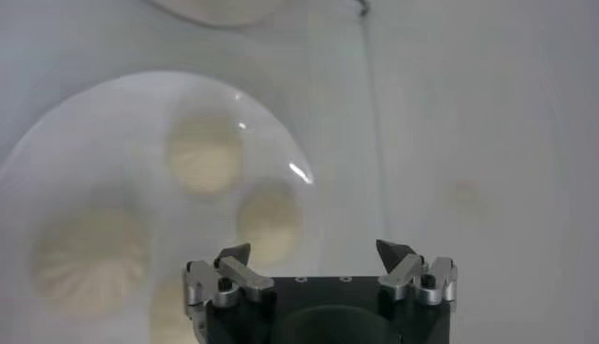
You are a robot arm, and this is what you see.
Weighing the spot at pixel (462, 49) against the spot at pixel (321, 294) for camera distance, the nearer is the spot at pixel (321, 294).
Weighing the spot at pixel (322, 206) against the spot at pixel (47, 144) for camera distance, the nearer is the spot at pixel (47, 144).
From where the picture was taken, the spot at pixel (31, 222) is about 232 mm away.
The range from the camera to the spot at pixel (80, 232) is 251 mm.
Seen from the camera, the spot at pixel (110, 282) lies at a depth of 261 mm.
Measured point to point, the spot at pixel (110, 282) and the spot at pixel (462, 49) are 532 mm apart.
